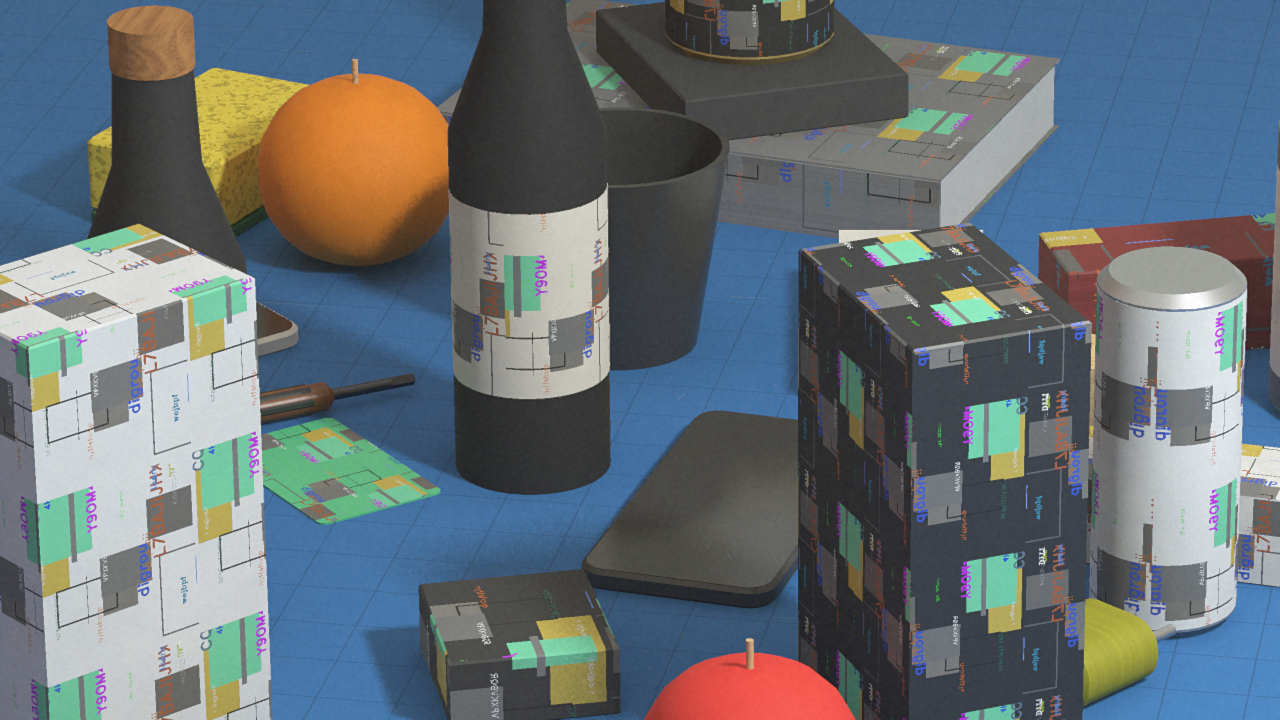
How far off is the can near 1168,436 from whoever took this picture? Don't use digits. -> one hundred ninety-nine centimetres
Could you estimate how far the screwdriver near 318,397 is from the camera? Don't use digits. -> two hundred twenty-one centimetres
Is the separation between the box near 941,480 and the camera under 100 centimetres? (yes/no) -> no
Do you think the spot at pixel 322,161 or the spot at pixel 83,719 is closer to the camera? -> the spot at pixel 83,719
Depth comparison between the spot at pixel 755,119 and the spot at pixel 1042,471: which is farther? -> the spot at pixel 755,119
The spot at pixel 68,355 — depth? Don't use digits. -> one hundred eighty-five centimetres
